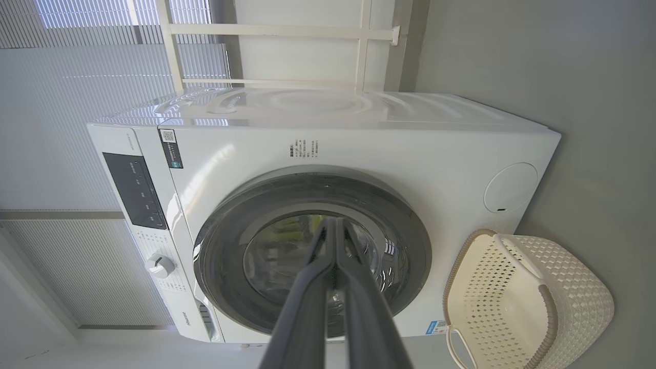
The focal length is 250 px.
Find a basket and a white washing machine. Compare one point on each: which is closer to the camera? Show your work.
Basket: pixel (529, 308), depth ≈ 51.4 cm
White washing machine: pixel (240, 163), depth ≈ 40.4 cm
Compare the depths: 40.4 < 51.4
Closer to the camera: white washing machine
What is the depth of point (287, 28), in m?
0.900
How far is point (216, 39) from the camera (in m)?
0.972
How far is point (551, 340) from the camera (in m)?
0.306
